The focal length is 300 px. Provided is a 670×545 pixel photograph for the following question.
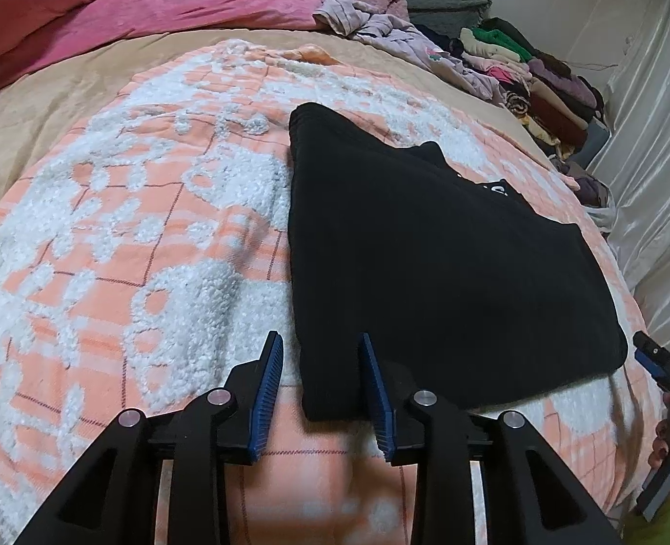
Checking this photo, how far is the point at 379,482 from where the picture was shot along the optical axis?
12.0 cm

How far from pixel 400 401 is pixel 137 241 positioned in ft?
0.519

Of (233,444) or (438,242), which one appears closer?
(233,444)

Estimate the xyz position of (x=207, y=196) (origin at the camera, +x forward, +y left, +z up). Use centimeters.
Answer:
(17.6, 8.1, 4.9)

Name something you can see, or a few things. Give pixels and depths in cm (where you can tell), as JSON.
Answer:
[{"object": "folded black garment", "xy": [436, 261], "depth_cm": 17.3}, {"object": "pink quilt", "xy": [90, 12]}]

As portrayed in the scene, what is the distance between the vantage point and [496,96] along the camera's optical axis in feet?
2.714

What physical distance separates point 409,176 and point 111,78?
40.5cm

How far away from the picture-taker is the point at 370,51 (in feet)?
2.227

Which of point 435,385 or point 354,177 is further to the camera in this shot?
point 354,177

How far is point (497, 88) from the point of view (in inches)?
31.13

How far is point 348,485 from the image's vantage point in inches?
4.54

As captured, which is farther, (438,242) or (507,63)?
(507,63)

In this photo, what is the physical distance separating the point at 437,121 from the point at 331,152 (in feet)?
1.092

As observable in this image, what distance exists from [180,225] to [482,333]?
19.0 centimetres

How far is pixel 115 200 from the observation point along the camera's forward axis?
6.15 inches

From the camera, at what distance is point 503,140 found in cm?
56.8

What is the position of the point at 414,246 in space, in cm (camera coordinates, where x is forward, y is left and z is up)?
(17.2, -4.6, 1.5)

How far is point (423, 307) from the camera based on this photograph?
0.155 metres
